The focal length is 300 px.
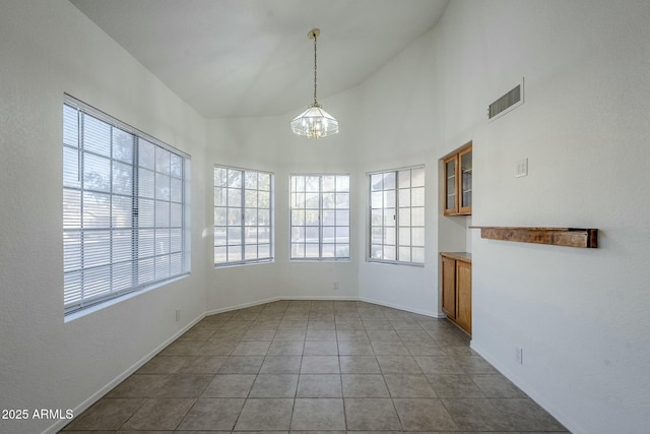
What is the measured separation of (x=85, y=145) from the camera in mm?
2322

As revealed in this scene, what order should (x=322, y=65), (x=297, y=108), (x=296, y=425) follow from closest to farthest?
(x=296, y=425)
(x=322, y=65)
(x=297, y=108)

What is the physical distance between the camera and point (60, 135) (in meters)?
2.04

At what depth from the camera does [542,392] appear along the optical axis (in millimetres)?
2176

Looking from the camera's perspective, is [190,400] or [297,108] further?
[297,108]

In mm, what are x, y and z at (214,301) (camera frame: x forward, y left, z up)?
(4426, 1638, -1253)

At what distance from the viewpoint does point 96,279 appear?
7.95ft

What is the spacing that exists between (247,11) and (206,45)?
54cm

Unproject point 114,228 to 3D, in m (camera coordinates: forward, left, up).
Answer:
(2.62, 1.86, -0.10)

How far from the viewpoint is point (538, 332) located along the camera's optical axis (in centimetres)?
221

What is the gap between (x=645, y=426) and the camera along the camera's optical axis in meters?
1.48

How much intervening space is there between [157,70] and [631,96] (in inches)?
147

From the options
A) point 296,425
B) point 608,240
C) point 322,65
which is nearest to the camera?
point 608,240

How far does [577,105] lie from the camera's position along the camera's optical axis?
1858 mm

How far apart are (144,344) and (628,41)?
4212 millimetres

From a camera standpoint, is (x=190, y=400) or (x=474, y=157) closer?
(x=190, y=400)

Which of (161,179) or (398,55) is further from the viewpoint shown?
(398,55)

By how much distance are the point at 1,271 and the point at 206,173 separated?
9.39ft

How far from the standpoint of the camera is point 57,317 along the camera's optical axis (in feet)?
6.55

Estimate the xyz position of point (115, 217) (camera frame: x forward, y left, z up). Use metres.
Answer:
(2.64, 1.86, 0.00)

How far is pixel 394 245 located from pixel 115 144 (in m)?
3.81

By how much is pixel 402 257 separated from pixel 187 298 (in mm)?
3121

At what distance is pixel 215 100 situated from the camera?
394 cm
